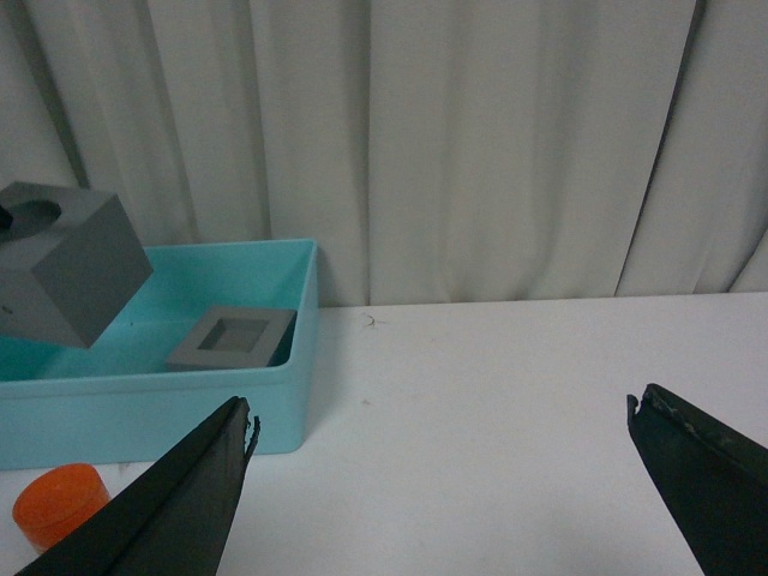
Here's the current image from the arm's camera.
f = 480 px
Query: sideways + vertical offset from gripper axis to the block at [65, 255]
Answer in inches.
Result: left: 8.4, down: 2.4
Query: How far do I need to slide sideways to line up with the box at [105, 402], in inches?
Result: left: 8.8
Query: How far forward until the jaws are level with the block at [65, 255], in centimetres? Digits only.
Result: 19.8
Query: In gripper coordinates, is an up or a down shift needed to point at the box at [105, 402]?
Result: down
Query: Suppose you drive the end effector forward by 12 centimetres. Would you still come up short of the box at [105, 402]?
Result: yes
